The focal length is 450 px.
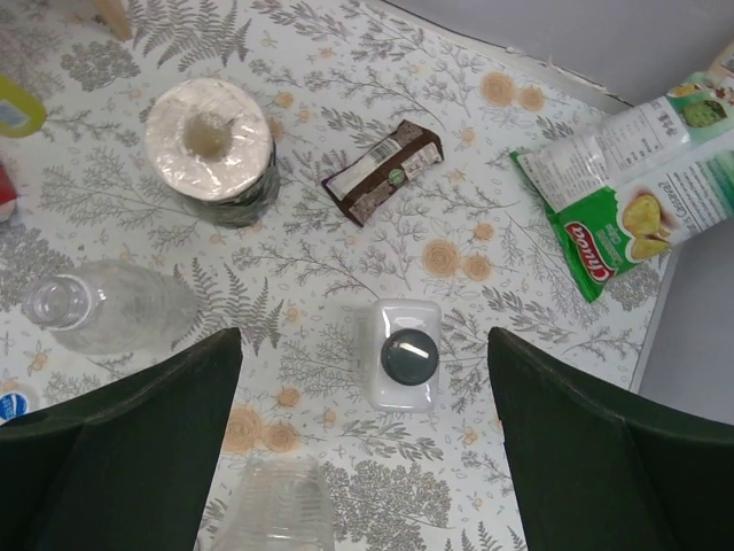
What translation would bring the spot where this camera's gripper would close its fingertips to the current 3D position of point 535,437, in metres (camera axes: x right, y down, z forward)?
(0.041, 0.018, -0.042)

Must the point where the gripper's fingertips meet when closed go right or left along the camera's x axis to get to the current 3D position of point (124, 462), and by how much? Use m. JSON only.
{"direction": "left", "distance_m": 0.041}

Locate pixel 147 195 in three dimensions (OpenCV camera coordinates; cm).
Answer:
(-21.8, -8.4, 44.4)

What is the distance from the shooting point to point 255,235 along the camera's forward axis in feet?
1.485

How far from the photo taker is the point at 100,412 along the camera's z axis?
7.8 cm

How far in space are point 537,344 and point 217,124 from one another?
1.230 ft

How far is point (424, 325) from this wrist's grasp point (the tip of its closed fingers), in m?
0.149

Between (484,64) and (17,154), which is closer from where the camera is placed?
(17,154)

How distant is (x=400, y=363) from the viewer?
27.8 centimetres

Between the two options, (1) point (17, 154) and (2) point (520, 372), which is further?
(1) point (17, 154)

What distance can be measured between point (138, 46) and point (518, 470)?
1.719 feet

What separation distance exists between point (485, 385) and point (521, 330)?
0.069 meters

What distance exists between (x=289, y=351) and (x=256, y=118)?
218 millimetres

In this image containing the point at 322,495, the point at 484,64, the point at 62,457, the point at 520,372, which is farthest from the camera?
the point at 484,64

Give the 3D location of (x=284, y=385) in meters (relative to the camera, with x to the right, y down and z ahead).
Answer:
(-0.081, 0.103, 0.443)

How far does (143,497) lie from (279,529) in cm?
26.7

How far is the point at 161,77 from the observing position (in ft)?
1.498

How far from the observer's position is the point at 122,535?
0.260 feet

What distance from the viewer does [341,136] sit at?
1.550 ft

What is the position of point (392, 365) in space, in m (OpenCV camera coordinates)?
(0.016, 0.052, 0.278)

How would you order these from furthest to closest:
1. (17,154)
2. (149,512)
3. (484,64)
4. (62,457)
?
(484,64) > (17,154) > (149,512) > (62,457)

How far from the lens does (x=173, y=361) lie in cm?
11.1

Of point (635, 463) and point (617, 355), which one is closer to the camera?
point (635, 463)

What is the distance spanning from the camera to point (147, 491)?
0.285 feet

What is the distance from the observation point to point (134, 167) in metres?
0.446

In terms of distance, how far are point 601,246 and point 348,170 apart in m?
0.261

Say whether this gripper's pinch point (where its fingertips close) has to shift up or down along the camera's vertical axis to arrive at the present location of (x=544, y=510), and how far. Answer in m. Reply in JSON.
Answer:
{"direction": "down", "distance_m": 0.033}
